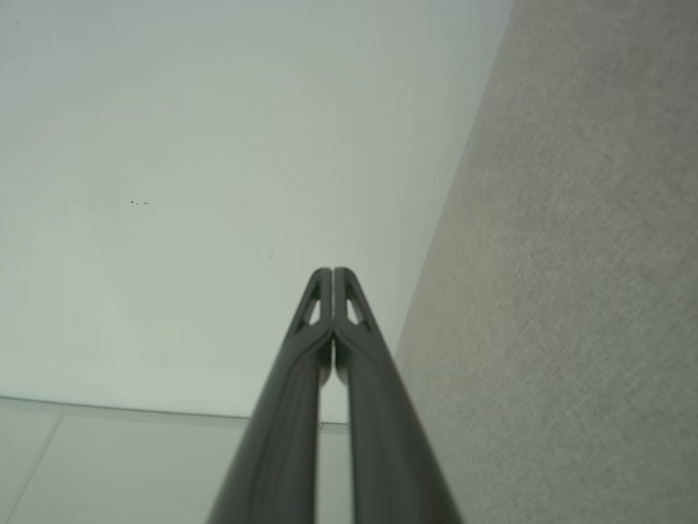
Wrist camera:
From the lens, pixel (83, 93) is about 516mm away.
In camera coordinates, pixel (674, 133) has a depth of 146mm.
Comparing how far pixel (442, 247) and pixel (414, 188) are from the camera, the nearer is pixel (442, 247).
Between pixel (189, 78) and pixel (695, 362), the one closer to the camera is pixel (695, 362).
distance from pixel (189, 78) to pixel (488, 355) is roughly 547mm
